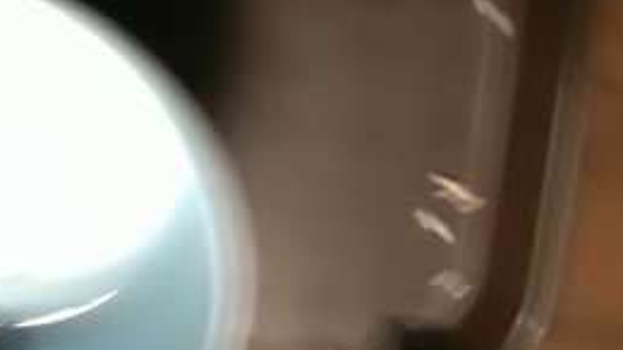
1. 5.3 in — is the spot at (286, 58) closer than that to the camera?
No
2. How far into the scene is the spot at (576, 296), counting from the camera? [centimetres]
It's 21.4 cm away.
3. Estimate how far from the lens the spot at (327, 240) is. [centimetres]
Estimated at 19.8 cm.
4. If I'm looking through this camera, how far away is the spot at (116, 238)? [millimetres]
The camera is 182 mm from the spot at (116, 238).
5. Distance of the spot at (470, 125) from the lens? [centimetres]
About 19.0 cm from the camera.
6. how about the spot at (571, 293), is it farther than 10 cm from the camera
Yes
